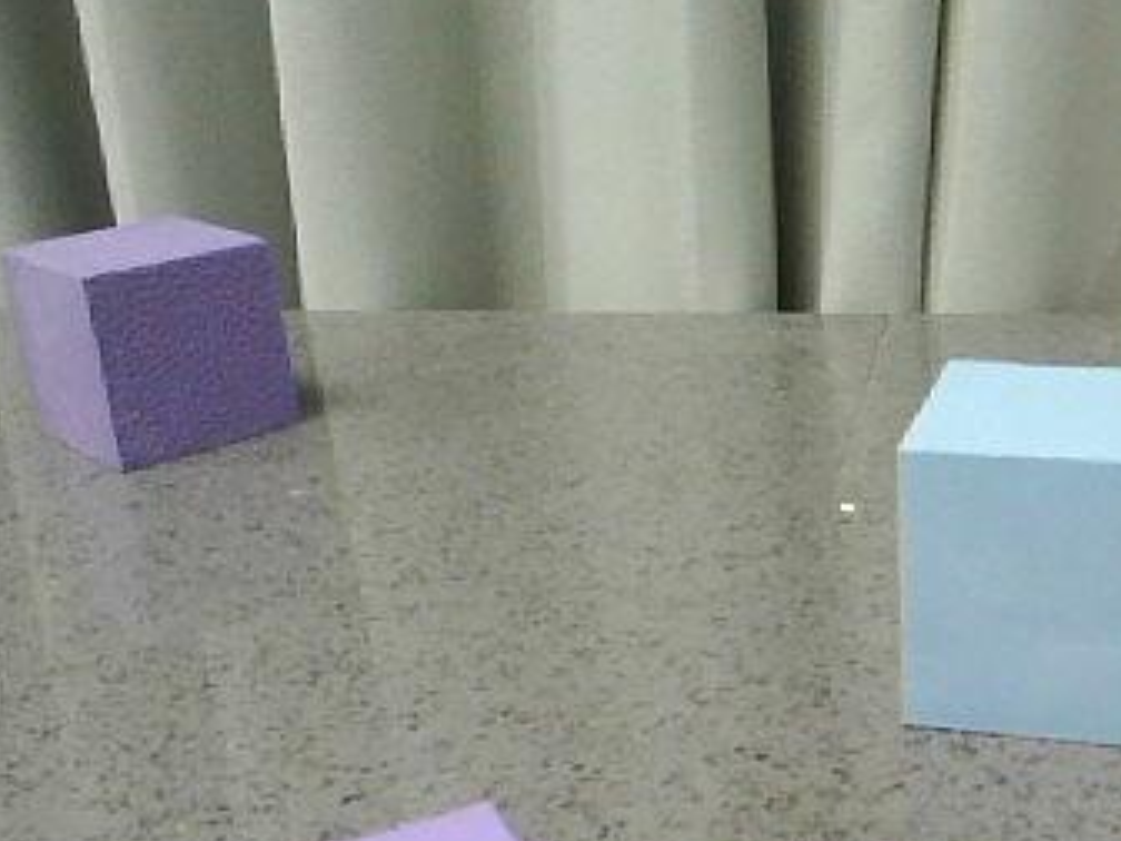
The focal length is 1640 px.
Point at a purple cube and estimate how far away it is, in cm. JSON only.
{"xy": [155, 338], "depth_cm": 49.0}
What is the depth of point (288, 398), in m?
0.528
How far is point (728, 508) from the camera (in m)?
0.451
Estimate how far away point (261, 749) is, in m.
0.339
